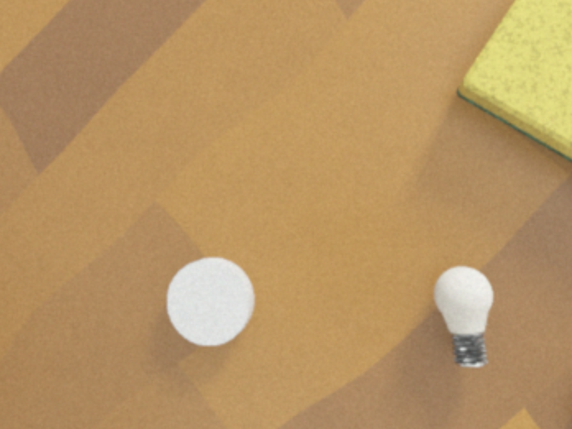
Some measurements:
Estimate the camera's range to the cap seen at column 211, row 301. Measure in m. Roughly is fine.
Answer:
0.28
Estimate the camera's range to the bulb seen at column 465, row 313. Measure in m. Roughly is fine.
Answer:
0.25
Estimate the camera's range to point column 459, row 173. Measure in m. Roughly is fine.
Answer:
0.27
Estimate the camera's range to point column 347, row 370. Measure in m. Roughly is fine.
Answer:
0.28
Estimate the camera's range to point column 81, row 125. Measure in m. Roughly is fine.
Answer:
0.30
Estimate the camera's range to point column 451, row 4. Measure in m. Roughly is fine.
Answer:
0.27
